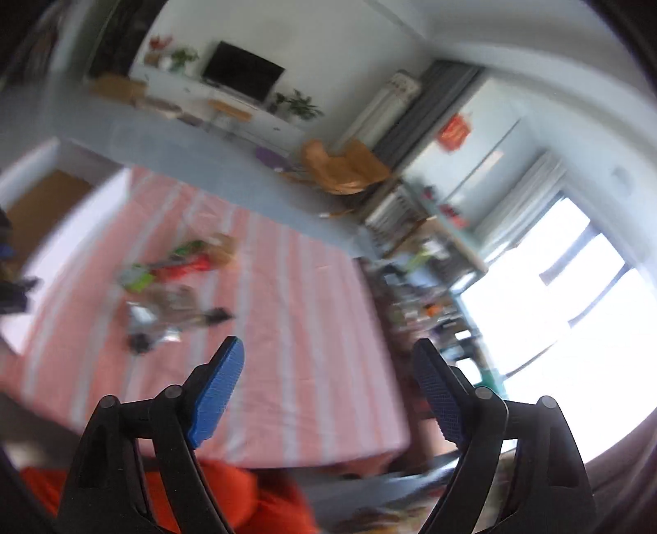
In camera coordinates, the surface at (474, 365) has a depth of 84.3 centimeters.
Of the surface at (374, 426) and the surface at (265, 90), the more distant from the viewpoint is the surface at (265, 90).
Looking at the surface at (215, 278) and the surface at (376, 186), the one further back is the surface at (376, 186).
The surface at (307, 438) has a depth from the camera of 38.8 centimeters.
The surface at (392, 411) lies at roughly 54.1 centimeters from the camera.
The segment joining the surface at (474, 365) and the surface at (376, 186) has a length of 233.3 centimeters.
